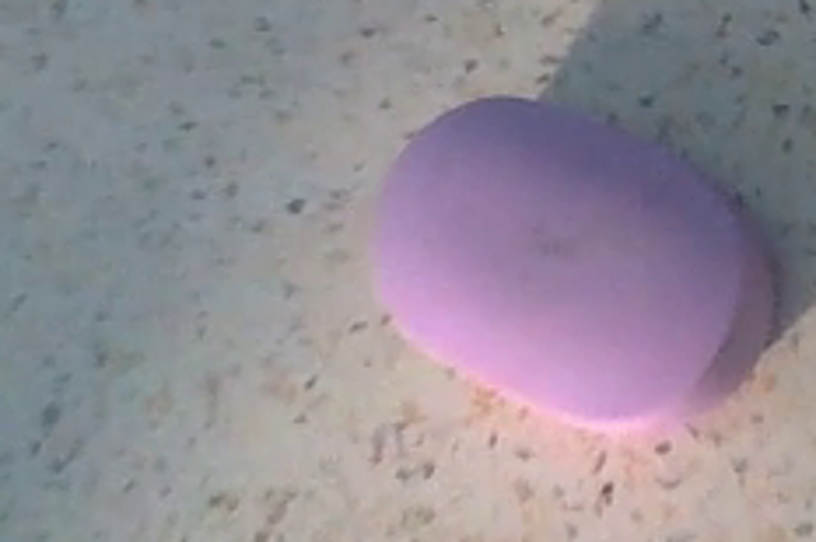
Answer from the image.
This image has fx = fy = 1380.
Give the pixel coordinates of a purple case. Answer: <569, 264>
